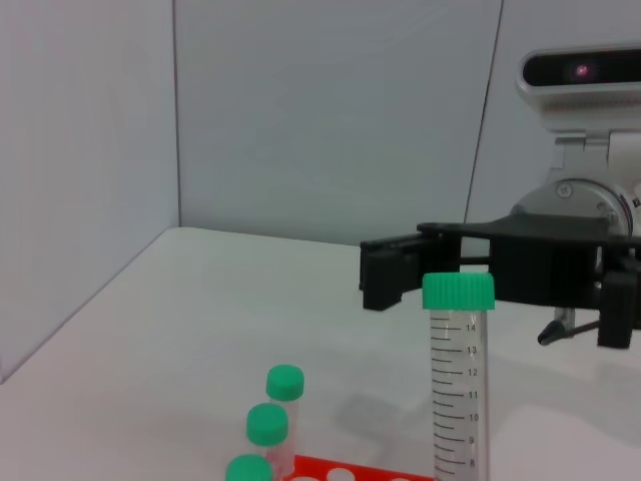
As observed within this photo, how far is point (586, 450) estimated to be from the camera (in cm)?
47.1

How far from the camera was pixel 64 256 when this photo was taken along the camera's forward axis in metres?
0.56

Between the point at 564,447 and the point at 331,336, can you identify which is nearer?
the point at 564,447

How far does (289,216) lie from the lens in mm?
809

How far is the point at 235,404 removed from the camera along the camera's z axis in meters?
0.49

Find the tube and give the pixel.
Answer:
(458, 392)

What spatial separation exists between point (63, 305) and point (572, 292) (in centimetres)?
46.7

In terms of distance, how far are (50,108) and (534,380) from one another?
0.48m

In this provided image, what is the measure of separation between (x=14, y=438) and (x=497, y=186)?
57.5 cm

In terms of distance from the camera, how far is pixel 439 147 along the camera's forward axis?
742mm

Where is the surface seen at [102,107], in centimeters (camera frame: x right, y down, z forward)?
(-20.2, -13.0, 58.9)

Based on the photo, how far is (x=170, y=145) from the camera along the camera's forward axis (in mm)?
770

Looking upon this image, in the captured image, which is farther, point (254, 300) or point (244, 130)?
point (244, 130)

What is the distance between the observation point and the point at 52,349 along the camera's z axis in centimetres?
53.8

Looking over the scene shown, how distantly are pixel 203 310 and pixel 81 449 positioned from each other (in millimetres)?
211

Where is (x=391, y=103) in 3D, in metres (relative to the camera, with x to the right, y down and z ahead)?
(0.092, -0.167, 0.730)

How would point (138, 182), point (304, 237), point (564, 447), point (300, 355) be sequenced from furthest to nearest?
1. point (304, 237)
2. point (138, 182)
3. point (300, 355)
4. point (564, 447)

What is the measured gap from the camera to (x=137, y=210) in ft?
2.31
